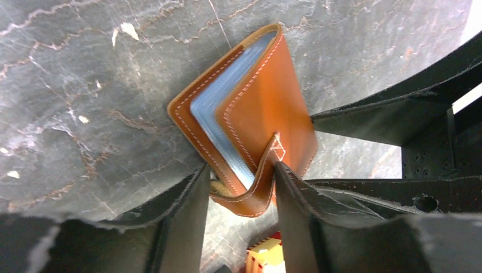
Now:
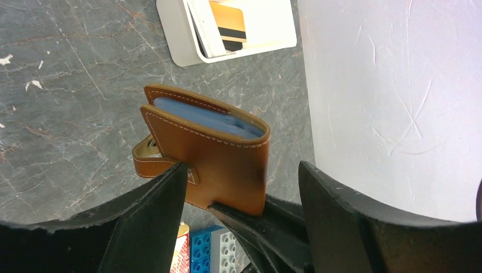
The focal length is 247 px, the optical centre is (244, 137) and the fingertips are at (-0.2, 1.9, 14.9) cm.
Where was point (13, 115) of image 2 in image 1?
[99, 98]
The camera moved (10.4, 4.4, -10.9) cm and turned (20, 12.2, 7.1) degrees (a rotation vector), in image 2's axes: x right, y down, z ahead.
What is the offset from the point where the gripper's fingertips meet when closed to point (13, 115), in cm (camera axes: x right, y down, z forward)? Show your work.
In image 1: (99, 98)
Lens distortion: small
Corrected for the turn = (99, 98) rotated by (-20, -12.2, -7.1) degrees = (14, 212)
Disparity in y = 212 - 115 = 97 px
Pixels from centre = 212 - 137 = 75 px
Depth = (focal length * move down - pixels from centre * move ahead) / disparity = (247 * 4.4 - 75 * (-10.9)) / 97 = (1086.8 - (-817.5)) / 97 = 1904.3 / 97 = 19.6 cm
Right of the camera: about -18.6 cm
Down from the camera: about -1.7 cm
From the fingertips = (right, down, depth) - fingertips = (-18.6, -1.7, 19.6) - (-0.2, 1.9, 14.9) = (-18.4, -3.6, 4.7) cm
Would the fingertips close on that exact spot? no
